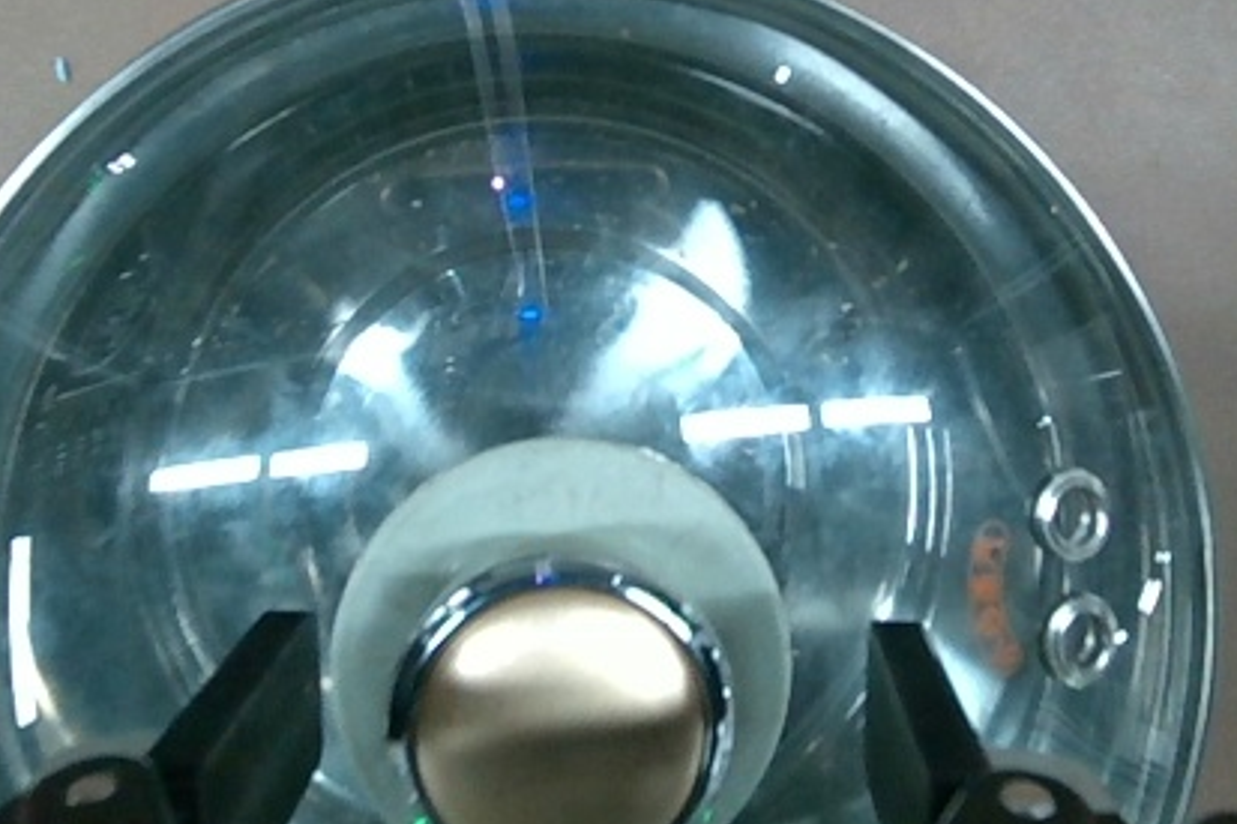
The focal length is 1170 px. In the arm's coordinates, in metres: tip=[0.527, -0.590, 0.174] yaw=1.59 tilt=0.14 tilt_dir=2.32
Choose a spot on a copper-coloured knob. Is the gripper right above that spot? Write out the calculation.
Copper-coloured knob: pixel (555, 729)
Spot straight below the gripper: (592, 700)
Offset right in the picture: about -0.005 m
Offset up in the picture: about 0.003 m
Picture right, in the arm's axes = (cos(yaw), sin(yaw)) = (cos(1.59), sin(1.59)) = (-0.019, 1.000)
Picture up, in the arm's axes = (-sin(yaw), cos(yaw)) = (-1.000, -0.019)
Move = offset right * picture right + offset up * picture up = -0.005 * (-0.019, 1.000) + 0.003 * (-1.000, -0.019) = (-0.003, -0.005) m
Target = tip + move = (0.527, -0.590) + (-0.003, -0.005) = (0.524, -0.595) m
Length of the move = sqrt((-0.003)^2 + (-0.005)^2) = 0.006 m
Lined up (within 0.02 m)? 0.006 < 0.02, so yes
